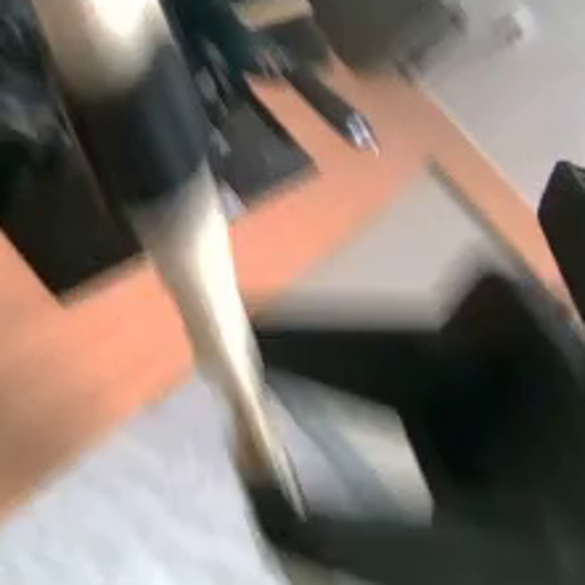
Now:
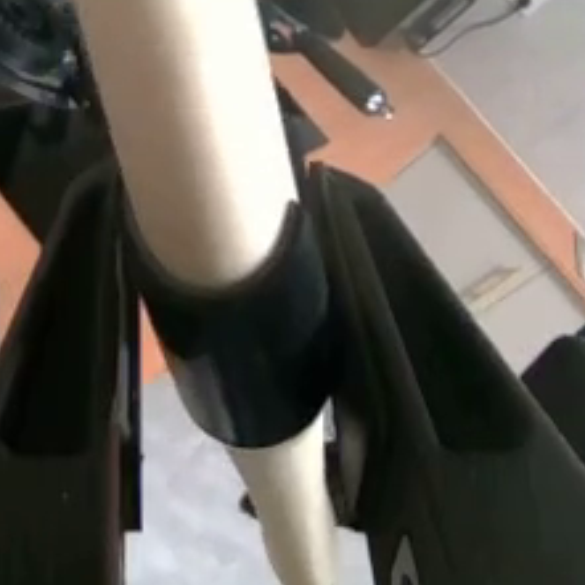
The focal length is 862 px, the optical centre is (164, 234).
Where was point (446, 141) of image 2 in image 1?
[436, 166]
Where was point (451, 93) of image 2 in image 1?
[442, 120]
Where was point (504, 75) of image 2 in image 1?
[495, 101]
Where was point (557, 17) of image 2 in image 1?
[544, 44]
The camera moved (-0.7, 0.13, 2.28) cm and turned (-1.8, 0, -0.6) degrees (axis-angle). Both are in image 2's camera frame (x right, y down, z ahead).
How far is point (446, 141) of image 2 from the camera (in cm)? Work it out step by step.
Same point in image 1: (436, 166)
Lens distortion: small
Without the rotation = (436, 166) rotated by (1.8, 0, 0.6) degrees = (438, 142)
Parallax in x = 438 - 446 = -8 px, too small to triangulate
Depth ~ 192.7 cm
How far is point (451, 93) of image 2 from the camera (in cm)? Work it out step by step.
Same point in image 1: (442, 120)
Lens distortion: small
Without the rotation = (442, 120) rotated by (1.8, 0, 0.6) degrees = (445, 95)
Parallax in x = 445 - 451 = -6 px, too small to triangulate
Depth ~ 221.0 cm
